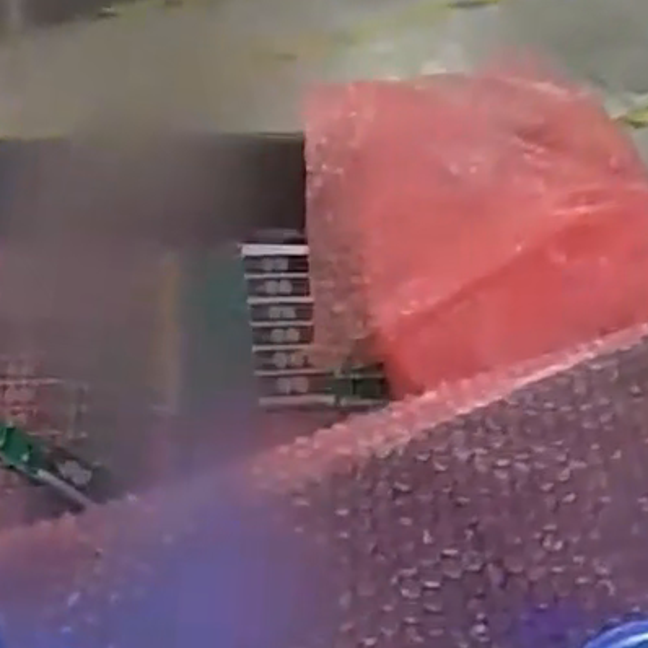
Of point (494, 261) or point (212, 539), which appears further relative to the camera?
point (494, 261)

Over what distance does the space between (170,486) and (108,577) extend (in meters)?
0.066

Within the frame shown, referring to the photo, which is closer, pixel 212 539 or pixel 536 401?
pixel 212 539

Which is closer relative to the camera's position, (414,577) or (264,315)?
(414,577)

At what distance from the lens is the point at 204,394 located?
2.692 ft

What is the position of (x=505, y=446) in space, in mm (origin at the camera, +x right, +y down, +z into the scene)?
(93, 63, 549)

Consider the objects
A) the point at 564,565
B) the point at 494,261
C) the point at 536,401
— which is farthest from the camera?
the point at 494,261

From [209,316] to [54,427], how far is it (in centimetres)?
16.8

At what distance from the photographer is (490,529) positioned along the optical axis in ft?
1.680

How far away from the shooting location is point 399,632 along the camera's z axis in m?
0.471

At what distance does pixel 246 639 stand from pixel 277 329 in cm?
42.9

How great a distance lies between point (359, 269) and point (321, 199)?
0.218 feet

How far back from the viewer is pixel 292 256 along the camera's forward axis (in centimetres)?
90.9

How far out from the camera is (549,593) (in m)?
0.494

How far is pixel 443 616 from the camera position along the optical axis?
0.480 metres

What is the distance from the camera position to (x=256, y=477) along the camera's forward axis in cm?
52.2

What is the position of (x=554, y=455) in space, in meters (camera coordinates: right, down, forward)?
(0.118, 0.067, 0.550)

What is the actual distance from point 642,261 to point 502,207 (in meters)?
0.110

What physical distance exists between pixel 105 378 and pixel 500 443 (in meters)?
0.389

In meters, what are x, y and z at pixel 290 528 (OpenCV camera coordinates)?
(-0.016, 0.097, 0.502)

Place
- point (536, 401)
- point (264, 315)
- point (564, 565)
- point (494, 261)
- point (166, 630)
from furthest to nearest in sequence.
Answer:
point (264, 315)
point (494, 261)
point (536, 401)
point (564, 565)
point (166, 630)

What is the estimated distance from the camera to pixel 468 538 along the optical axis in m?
0.509

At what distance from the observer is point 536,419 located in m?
0.565
